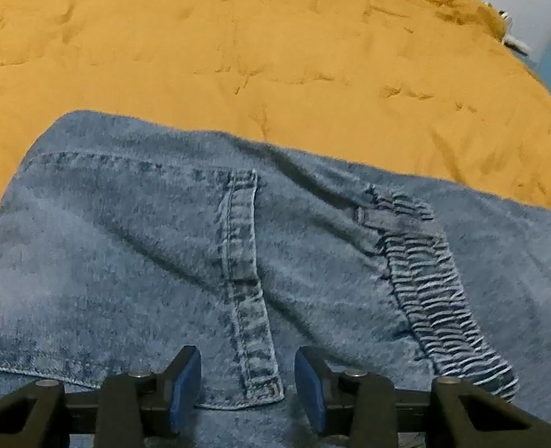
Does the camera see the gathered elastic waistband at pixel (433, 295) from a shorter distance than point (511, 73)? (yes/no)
Yes.

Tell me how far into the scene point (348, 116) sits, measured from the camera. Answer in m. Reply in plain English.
The estimated depth of point (348, 116) from the camera is 0.443m.

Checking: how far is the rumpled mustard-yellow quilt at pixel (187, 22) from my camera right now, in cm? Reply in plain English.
Along the camera's viewing axis, the rumpled mustard-yellow quilt at pixel (187, 22) is 56.1cm out.

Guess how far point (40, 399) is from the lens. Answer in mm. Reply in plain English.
Point (40, 399) sits 78mm from the camera.

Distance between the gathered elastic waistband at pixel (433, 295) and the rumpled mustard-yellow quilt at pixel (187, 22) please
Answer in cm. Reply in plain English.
Between the gathered elastic waistband at pixel (433, 295) and the rumpled mustard-yellow quilt at pixel (187, 22), the distance is 51.4cm.

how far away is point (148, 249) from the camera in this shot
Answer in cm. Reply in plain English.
The distance from the camera to point (148, 249) is 21.3cm.

